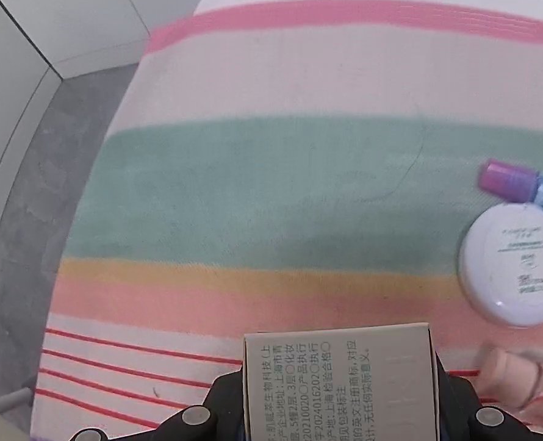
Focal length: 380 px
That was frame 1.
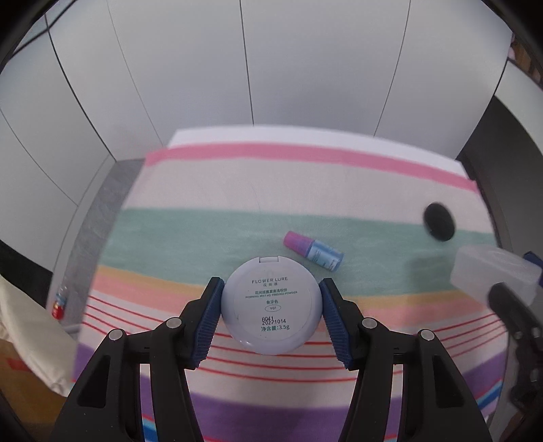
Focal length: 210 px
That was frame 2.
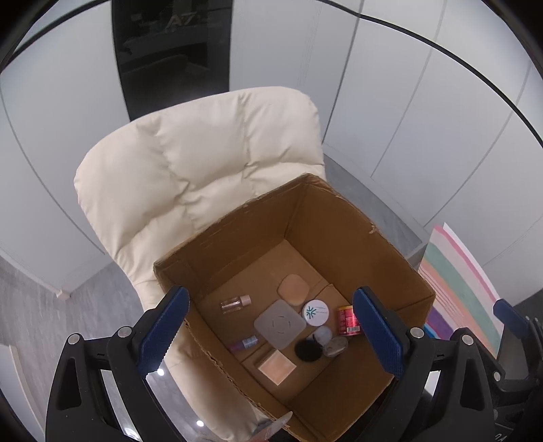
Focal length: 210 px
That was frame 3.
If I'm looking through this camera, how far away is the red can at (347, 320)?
About 14.6 in from the camera.
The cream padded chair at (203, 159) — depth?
Looks like 14.0 in.
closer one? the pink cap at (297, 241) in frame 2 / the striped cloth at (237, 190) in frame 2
Going with the pink cap.
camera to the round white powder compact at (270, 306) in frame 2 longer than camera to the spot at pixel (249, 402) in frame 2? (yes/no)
no
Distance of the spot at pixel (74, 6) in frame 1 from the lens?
About 30.2 in from the camera.
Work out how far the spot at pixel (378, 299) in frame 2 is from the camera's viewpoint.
6.9 in.
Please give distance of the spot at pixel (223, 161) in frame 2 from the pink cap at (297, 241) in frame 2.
Just about 5.9 in.
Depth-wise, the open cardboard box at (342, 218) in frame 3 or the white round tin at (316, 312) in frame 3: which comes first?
The open cardboard box is closer to the camera.
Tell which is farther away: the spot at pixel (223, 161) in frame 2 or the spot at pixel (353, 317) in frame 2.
The more distant is the spot at pixel (223, 161) in frame 2.
